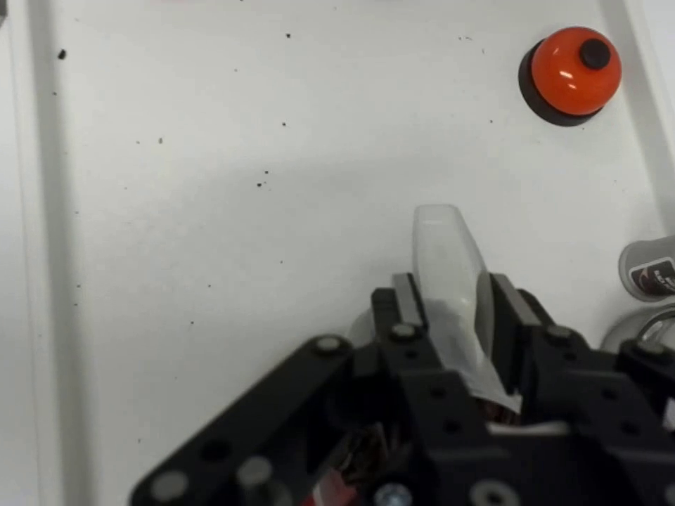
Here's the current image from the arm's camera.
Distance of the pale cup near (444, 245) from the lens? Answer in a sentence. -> That's 19.5 cm.
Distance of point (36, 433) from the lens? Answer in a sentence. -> That's 31.4 cm.
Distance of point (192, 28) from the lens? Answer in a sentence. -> That's 36.6 cm.
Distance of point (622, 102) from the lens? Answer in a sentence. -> That's 39.9 cm.
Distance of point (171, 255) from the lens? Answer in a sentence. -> That's 33.7 cm.
